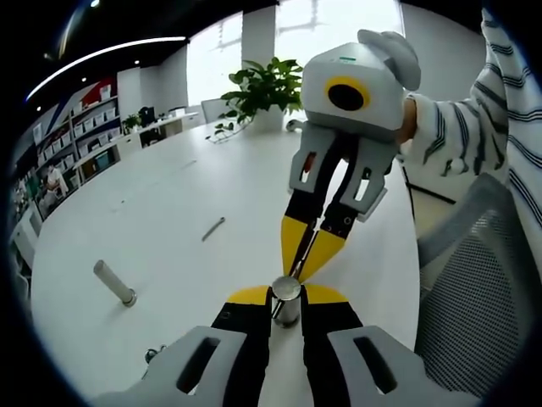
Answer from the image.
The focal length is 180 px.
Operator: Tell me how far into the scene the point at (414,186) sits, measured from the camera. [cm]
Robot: 192.3 cm
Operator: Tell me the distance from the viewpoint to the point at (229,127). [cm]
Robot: 61.6 cm
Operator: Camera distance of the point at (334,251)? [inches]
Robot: 4.8 in
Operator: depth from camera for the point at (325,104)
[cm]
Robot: 10.5 cm
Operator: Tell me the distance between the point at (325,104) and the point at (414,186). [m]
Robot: 2.511 m
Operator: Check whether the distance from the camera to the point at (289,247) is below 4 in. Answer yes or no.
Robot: no
